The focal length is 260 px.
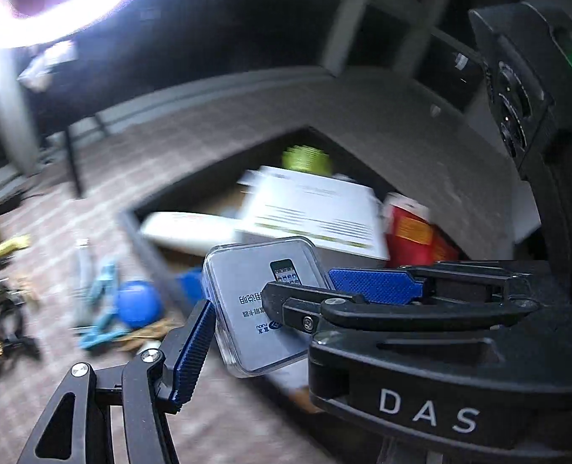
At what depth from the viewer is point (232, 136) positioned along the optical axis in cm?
41.1

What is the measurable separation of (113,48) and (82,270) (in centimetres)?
36.7

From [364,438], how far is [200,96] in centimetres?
59.8

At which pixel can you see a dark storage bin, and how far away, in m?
(239,160), 0.316 m

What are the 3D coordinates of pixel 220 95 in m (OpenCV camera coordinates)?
(-0.136, -0.288, 0.479)

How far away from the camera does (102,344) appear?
0.184 m

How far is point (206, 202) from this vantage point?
0.985 feet

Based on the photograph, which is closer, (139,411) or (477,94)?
(139,411)

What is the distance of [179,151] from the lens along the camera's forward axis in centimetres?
36.0

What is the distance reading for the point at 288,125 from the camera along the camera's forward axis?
474mm

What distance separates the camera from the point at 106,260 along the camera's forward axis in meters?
0.234

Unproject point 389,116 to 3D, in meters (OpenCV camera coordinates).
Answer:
(0.309, -0.341, 0.668)

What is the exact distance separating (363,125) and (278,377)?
0.572 m

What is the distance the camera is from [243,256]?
13.9 cm

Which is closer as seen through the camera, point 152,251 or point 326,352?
point 326,352

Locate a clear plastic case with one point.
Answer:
(256,299)

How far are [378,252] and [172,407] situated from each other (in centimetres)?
20.9

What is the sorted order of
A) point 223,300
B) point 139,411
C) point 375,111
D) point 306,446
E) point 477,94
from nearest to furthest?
point 139,411 → point 223,300 → point 306,446 → point 375,111 → point 477,94

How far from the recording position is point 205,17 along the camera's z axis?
35.1cm
